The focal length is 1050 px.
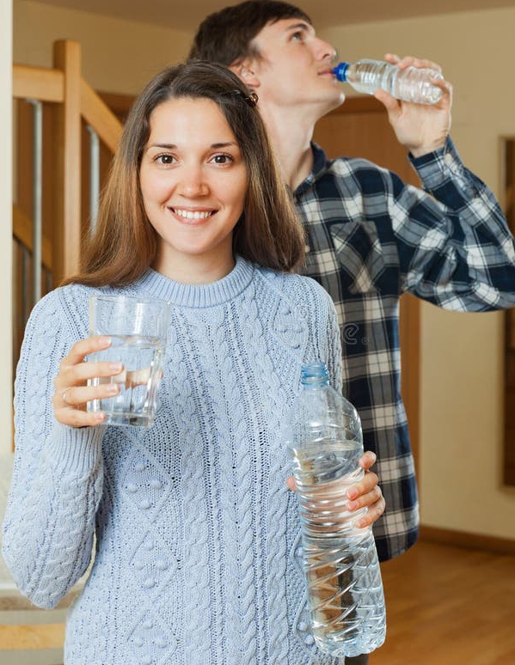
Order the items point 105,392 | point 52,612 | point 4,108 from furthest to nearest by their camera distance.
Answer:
point 4,108
point 52,612
point 105,392

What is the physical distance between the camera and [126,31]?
222 inches

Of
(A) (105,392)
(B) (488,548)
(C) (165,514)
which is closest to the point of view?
(A) (105,392)

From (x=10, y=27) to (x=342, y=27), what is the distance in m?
3.24

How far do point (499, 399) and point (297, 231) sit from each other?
4.16m

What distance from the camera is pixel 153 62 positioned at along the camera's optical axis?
19.0 feet

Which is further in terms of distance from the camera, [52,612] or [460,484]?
[460,484]

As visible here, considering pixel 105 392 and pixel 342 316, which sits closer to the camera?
pixel 105 392

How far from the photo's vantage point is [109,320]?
1.11 meters

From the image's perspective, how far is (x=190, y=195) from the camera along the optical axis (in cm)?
129

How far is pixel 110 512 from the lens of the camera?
1258mm

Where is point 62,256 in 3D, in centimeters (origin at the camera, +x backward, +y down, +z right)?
(-319, -23, -59)

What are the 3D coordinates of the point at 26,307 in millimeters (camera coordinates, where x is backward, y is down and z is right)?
(-3428, -83, -754)

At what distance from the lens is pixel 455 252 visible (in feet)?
6.60

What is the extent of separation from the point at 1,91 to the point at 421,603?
2.98m

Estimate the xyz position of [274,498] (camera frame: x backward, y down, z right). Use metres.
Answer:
(-1.30, 0.21, 0.02)

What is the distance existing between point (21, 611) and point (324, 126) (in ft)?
13.2

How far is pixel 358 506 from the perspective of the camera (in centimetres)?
126

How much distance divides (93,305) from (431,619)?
3.64 m

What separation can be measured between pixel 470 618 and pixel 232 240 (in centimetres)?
339

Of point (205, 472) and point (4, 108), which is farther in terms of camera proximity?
point (4, 108)

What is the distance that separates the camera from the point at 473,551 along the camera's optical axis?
555 centimetres

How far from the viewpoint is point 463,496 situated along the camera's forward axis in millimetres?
5603
